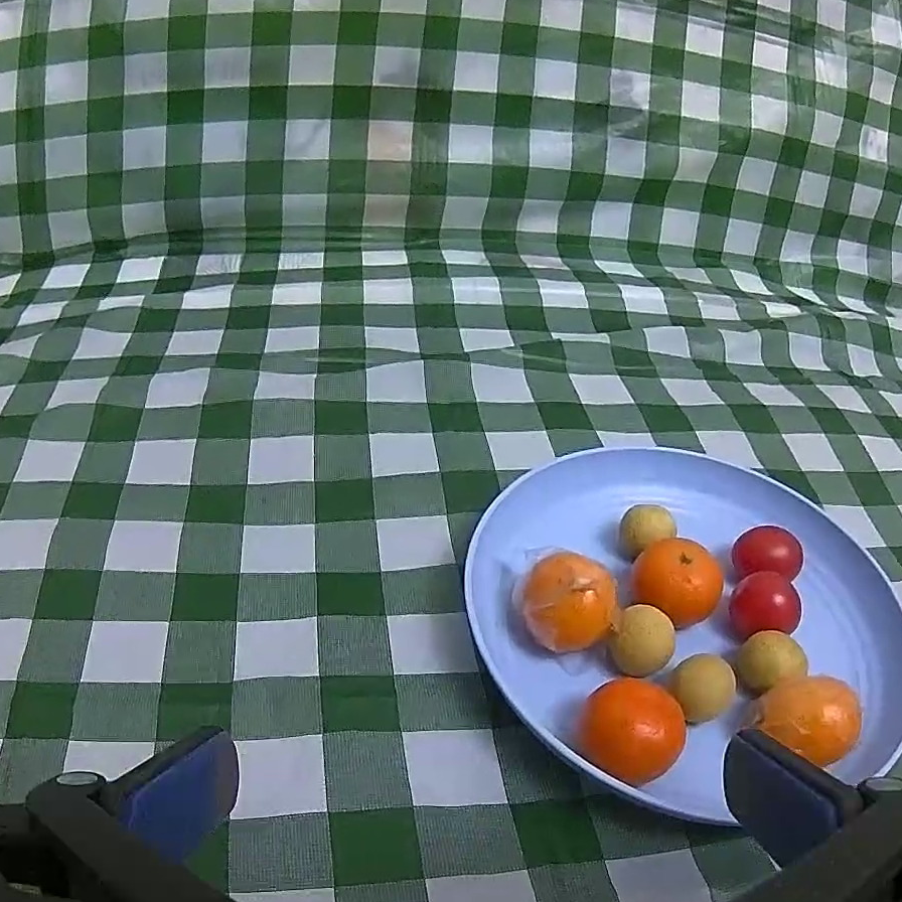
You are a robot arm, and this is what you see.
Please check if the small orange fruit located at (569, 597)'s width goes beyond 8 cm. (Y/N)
N.
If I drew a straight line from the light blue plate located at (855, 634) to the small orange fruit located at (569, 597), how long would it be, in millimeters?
145 mm.
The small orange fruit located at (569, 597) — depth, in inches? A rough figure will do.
11 in.
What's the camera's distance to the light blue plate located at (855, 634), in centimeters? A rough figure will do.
32 cm.
